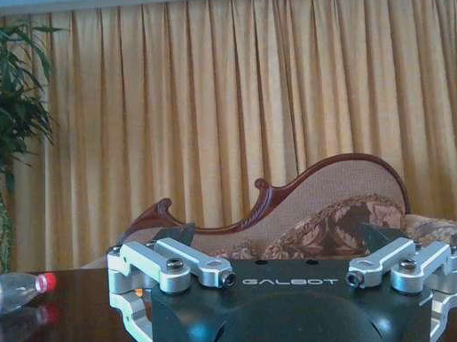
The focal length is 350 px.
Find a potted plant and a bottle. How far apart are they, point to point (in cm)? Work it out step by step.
Potted plant: at (15, 116), depth ≈ 194.8 cm
Bottle: at (5, 292), depth ≈ 55.2 cm
Difference across the image ≈ 106.6 cm
Depth difference = 194.8 − 55.2 = 139.6 cm
Distance = √(difference across the image² + depth difference²) = √(106.6² + 139.6²) = 175.6 cm
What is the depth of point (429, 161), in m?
2.470
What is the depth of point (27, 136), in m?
2.171
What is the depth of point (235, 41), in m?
2.583
